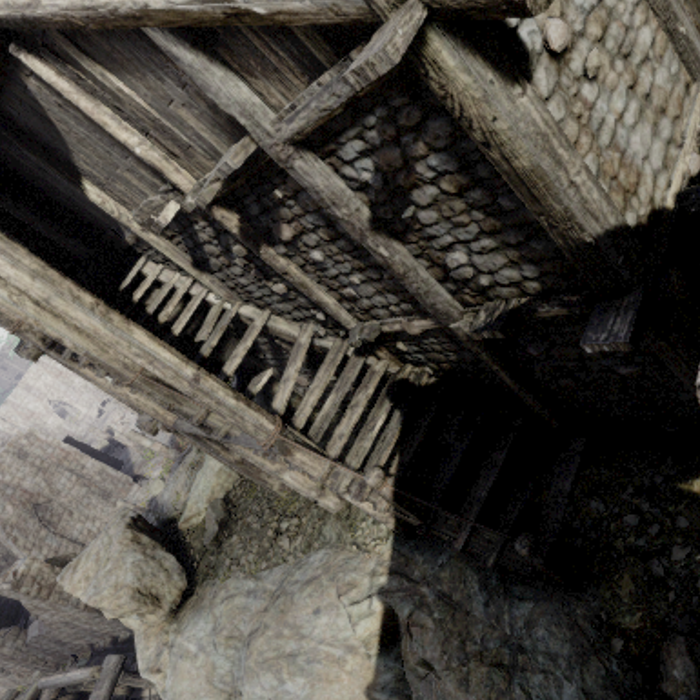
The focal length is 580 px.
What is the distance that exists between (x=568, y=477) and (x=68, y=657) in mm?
31539

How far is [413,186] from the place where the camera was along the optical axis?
18.3ft

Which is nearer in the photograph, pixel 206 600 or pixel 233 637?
pixel 233 637

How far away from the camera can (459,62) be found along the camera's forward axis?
4.03 meters

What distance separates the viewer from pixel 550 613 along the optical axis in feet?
23.6

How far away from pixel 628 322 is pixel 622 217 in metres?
0.91

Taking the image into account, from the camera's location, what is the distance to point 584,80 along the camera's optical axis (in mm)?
4813

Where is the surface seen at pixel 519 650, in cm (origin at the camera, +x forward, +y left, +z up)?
(722, -223, -394)

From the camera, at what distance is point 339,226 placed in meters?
7.01

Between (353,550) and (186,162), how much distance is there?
708 centimetres

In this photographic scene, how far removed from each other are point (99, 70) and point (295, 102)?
2700 mm

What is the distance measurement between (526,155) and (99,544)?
15565 millimetres

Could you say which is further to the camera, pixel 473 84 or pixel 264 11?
pixel 264 11

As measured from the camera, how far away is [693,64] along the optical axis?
5590 mm

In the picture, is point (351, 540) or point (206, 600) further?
point (206, 600)

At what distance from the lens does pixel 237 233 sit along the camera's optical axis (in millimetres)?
8356

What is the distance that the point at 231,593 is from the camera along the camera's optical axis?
43.5 feet

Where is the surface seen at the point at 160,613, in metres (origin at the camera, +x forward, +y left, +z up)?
(14.12, 4.28, -6.18)

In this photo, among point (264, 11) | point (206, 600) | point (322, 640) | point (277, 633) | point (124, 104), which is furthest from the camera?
point (206, 600)

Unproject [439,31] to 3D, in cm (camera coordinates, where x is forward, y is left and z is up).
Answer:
(394, -62, 212)

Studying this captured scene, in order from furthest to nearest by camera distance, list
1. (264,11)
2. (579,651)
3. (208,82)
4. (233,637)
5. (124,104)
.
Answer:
1. (233,637)
2. (124,104)
3. (579,651)
4. (208,82)
5. (264,11)

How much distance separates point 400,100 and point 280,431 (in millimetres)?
5073

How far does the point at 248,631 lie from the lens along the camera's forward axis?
12.2 m
